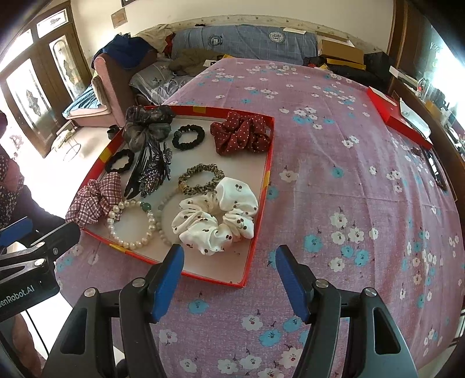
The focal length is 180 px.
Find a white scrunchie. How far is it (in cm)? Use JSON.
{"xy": [197, 228], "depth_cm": 16.6}
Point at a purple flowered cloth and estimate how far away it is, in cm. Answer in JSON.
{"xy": [359, 210], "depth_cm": 21.2}
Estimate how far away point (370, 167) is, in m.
0.254
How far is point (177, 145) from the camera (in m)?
0.266
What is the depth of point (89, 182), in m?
0.199
